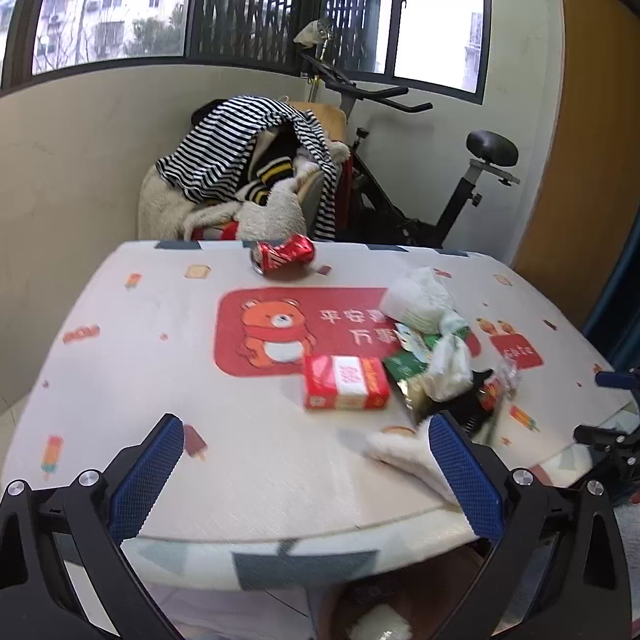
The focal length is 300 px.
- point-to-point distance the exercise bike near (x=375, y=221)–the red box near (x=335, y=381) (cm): 100
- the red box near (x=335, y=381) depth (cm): 31
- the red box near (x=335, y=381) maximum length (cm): 9
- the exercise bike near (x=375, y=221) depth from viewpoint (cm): 114
